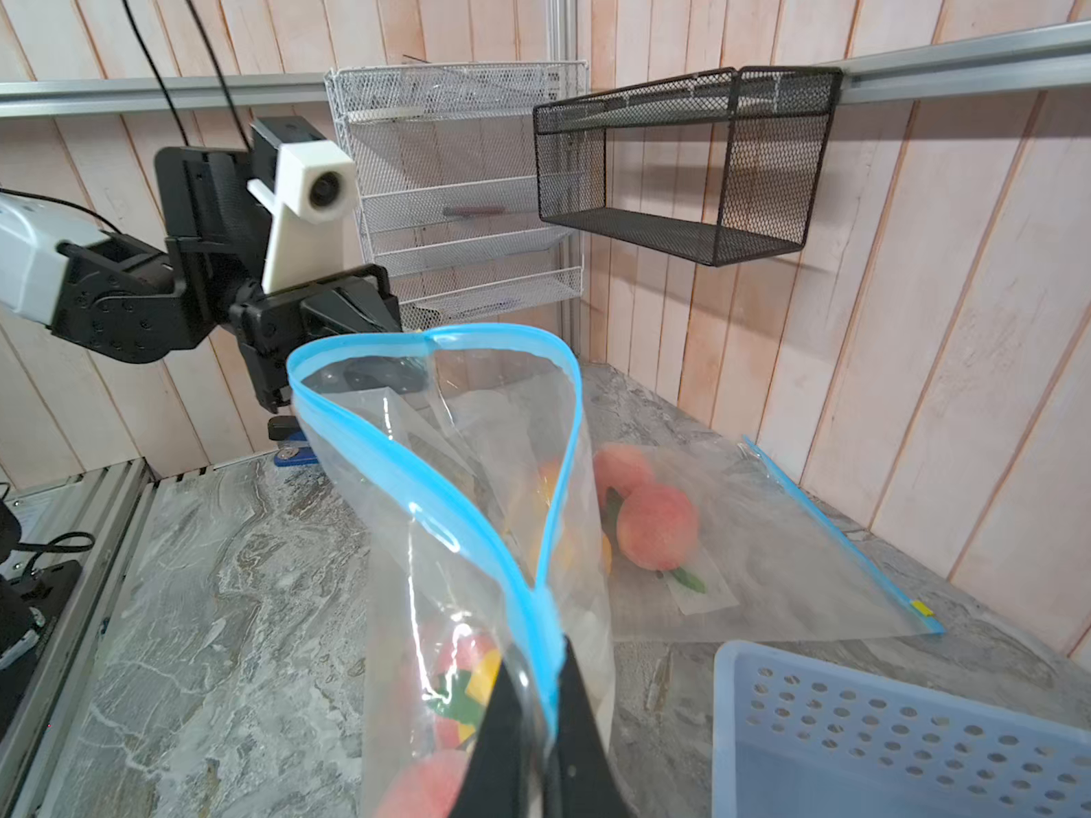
(1) I'm about to grab the pink-red peach seen at [656, 519]. How wide is it? [mm]
Solution: 74
